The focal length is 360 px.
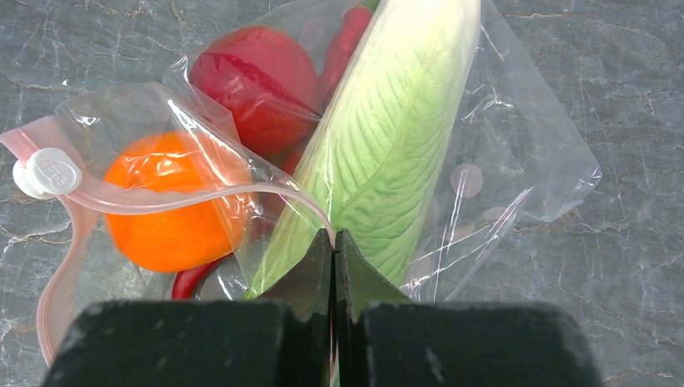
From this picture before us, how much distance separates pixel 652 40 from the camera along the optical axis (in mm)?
337

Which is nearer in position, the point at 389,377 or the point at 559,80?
the point at 389,377

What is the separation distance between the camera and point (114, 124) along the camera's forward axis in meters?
0.230

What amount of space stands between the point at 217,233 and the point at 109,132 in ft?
0.391

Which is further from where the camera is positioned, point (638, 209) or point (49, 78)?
point (638, 209)

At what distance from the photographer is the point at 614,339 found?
282 mm

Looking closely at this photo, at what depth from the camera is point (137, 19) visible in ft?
0.816

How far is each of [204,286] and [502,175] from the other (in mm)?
233

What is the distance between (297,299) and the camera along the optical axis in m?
0.078

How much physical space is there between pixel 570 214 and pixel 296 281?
11.09 inches

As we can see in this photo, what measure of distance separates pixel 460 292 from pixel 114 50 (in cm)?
29.8

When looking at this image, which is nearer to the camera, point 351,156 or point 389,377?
point 389,377

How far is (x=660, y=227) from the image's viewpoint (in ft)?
1.005

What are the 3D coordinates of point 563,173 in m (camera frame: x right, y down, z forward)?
(0.182, -0.017, 0.296)

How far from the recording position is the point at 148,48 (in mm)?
247

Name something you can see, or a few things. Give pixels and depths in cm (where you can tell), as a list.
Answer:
- white slider (47, 172)
- cabbage (395, 136): 18.6 cm
- bag (528, 161): 29.1 cm
- pink zip strip (154, 198): 15.3 cm

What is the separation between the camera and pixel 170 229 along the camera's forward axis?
0.546 ft

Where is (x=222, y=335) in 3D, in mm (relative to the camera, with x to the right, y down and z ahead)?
(-11, 13, 32)
